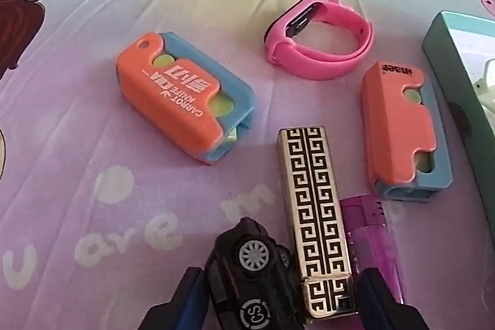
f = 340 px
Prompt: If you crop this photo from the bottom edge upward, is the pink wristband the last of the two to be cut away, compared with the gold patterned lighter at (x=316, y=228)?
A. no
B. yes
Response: B. yes

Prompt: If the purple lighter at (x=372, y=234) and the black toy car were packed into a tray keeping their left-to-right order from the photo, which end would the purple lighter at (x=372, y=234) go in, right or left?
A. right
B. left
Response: A. right

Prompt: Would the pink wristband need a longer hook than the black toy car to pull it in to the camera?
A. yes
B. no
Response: A. yes

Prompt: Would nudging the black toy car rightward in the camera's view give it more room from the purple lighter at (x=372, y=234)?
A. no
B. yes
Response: A. no

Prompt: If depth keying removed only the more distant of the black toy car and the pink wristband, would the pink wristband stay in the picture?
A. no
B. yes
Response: A. no

